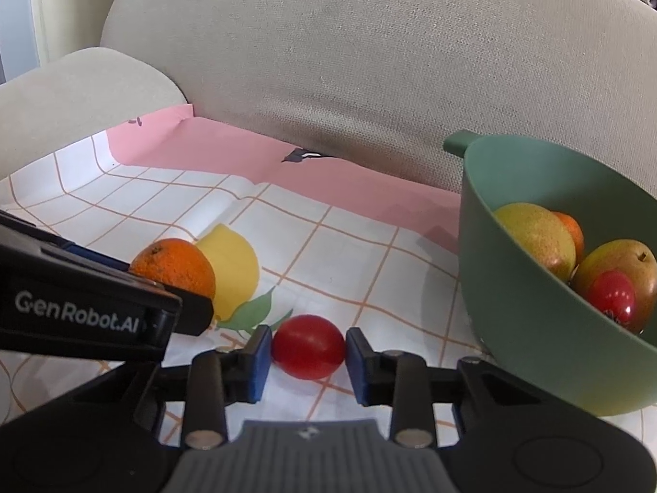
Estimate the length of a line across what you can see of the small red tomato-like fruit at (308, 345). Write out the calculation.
True size ≈ 2.6 cm
Edges: (305, 380), (312, 315)
Size in the image = √((312 - 305)² + (380 - 315)²) = 65 px
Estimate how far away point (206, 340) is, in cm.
16.7
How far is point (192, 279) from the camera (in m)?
0.15
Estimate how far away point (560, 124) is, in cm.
24.9
